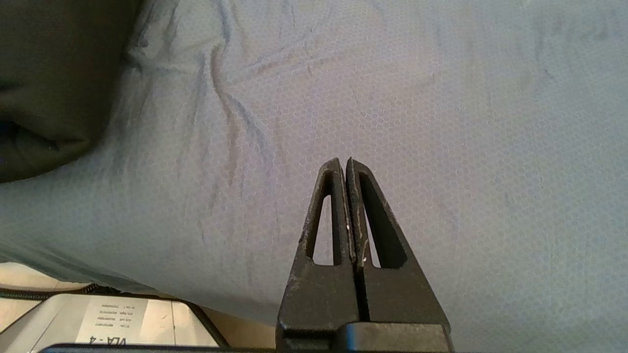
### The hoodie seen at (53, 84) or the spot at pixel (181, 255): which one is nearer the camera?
the hoodie seen at (53, 84)

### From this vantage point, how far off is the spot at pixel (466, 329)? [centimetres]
roughly 29.7 centimeters

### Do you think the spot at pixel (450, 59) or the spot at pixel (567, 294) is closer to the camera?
the spot at pixel (567, 294)

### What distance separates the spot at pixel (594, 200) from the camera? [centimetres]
roughly 32.4 centimeters

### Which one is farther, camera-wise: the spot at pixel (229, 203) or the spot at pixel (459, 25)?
the spot at pixel (459, 25)

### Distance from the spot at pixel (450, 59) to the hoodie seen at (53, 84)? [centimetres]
roughly 40.3 centimeters

